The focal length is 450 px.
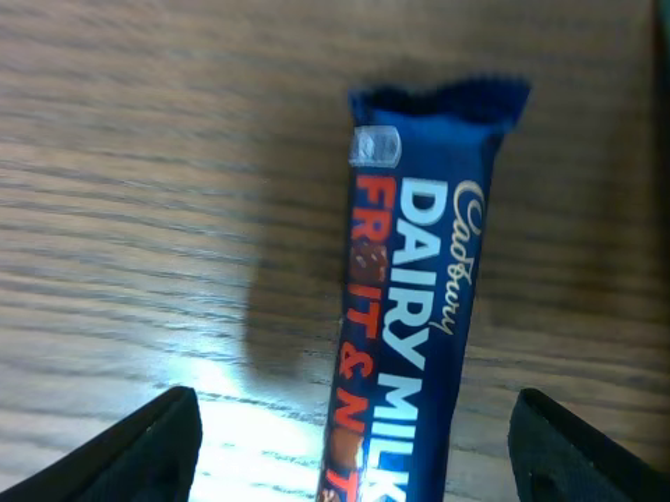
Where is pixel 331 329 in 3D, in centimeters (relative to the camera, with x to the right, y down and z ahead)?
(-0.1, 2.1, 11.9)

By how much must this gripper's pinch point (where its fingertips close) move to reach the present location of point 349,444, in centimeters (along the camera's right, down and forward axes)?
(0.1, 0.8, 0.3)

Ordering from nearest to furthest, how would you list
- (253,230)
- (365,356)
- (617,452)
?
(617,452) < (365,356) < (253,230)

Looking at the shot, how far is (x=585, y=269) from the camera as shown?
0.113 m

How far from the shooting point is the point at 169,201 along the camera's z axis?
11.7 cm

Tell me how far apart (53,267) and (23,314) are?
16mm

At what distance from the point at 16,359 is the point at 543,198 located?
146 mm

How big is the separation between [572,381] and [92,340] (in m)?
0.128

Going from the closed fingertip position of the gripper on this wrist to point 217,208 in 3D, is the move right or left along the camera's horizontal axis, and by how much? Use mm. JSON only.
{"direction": "left", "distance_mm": 33}

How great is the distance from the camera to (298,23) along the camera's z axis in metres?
0.111

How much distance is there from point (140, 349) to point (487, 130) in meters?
0.102

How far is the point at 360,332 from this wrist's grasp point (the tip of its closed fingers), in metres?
0.017

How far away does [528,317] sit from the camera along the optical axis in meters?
0.115

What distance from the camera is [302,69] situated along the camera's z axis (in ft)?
0.367

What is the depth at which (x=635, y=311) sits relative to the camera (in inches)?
4.46

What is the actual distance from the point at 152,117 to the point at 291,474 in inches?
3.98

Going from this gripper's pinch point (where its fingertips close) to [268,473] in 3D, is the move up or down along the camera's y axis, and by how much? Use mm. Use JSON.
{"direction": "down", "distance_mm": 27}

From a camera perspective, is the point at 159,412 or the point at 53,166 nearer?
the point at 159,412

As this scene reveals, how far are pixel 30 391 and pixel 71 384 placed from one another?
1.2 centimetres

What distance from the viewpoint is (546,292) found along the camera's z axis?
11.4 cm

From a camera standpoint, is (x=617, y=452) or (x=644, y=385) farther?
(x=644, y=385)

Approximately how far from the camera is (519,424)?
3.54 inches

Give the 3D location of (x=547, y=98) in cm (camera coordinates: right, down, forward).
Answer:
(5.2, -3.8, 10.9)

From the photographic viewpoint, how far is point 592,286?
0.113m

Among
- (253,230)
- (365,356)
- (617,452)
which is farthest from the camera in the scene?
(253,230)

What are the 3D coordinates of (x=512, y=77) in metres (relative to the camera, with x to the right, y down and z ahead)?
(0.044, -0.043, 0.109)

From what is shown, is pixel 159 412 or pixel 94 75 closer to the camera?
pixel 159 412
